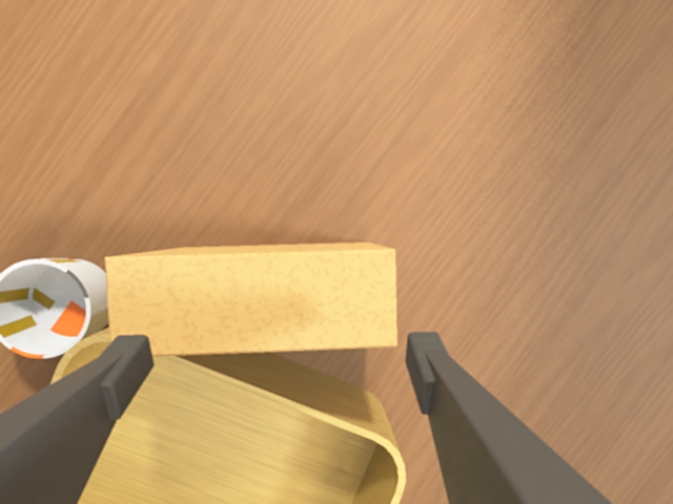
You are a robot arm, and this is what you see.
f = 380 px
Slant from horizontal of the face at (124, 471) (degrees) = 0
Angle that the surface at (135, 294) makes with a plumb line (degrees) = 90
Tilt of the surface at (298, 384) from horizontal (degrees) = 90
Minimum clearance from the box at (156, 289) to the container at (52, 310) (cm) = 3.0
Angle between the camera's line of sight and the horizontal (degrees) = 86
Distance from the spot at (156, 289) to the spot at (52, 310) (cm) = 9.7
